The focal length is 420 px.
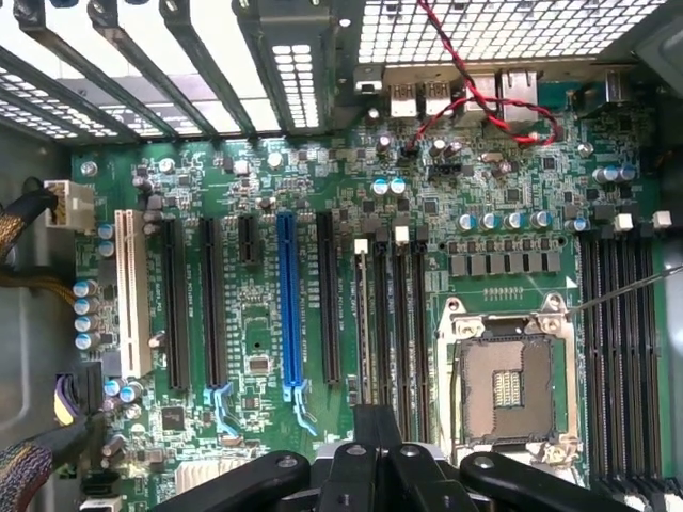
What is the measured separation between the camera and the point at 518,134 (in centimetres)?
22.6

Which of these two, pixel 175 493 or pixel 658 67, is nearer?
pixel 658 67

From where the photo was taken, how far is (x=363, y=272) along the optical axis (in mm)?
225

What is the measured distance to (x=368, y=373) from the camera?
0.746 feet

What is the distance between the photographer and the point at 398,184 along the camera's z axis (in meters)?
0.221

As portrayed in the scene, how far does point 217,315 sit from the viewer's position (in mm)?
222

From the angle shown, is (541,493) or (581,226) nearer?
(541,493)

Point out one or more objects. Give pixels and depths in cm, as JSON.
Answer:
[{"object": "processor socket", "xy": [510, 390], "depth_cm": 23.0}]

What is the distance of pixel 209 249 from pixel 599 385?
0.223 meters

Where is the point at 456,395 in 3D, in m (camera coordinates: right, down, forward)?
(0.063, 0.073, 0.228)

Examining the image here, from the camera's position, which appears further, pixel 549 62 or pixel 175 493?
pixel 175 493

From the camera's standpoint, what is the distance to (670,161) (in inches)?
8.76

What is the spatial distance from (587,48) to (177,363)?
9.77 inches

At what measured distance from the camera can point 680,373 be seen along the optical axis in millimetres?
226

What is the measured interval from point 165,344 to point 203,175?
0.302 ft

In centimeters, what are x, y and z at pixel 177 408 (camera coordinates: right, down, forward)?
(-8.8, 8.0, 22.6)

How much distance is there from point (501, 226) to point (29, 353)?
0.247 m

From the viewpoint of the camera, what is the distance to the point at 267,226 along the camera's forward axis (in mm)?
229
